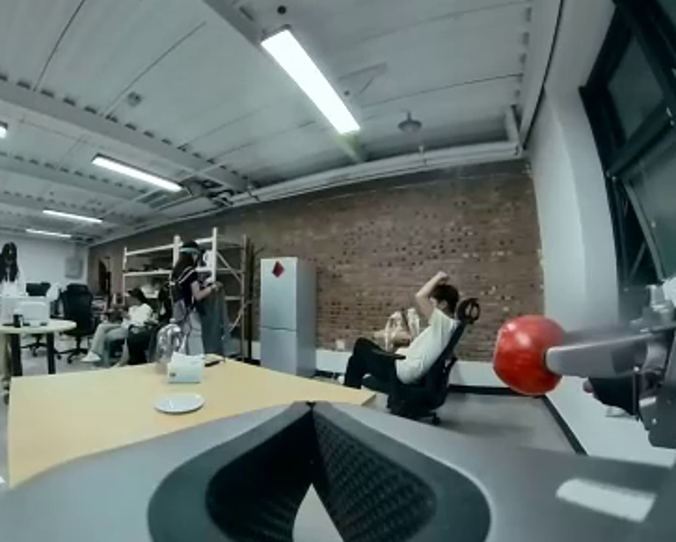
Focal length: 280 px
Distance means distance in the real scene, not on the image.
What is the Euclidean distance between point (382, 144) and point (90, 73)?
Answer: 10 ft
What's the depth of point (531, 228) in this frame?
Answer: 9 ft
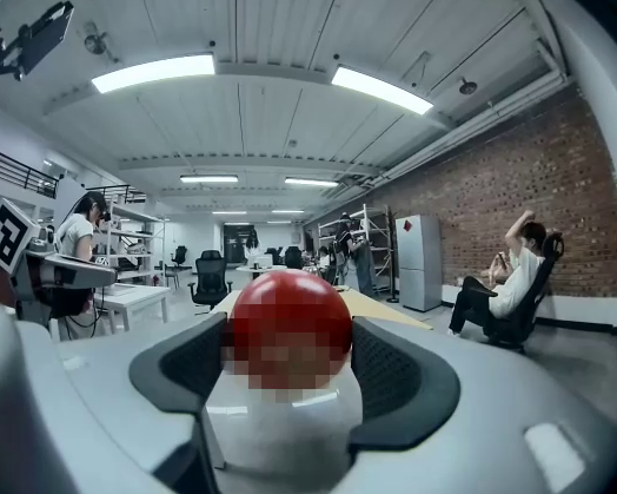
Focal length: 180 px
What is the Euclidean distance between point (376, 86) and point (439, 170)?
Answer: 7 ft
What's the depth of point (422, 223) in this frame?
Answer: 8 ft
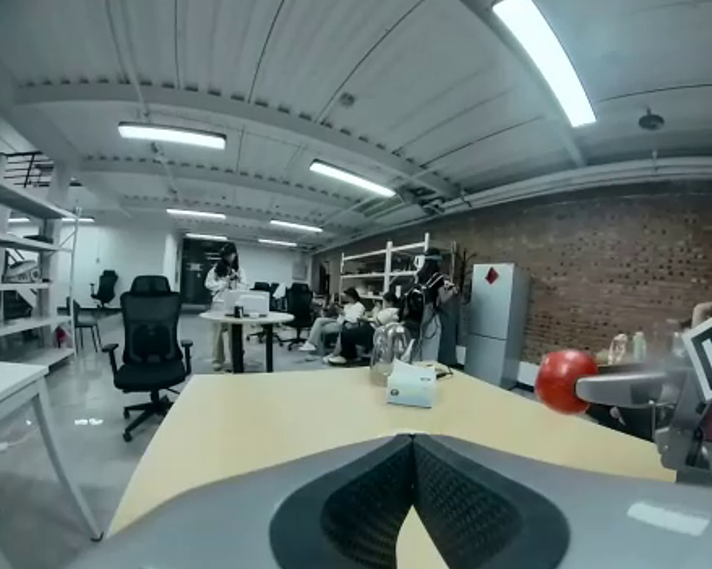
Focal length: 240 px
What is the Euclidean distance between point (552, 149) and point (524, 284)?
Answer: 5 ft
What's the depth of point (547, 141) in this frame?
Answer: 6 ft
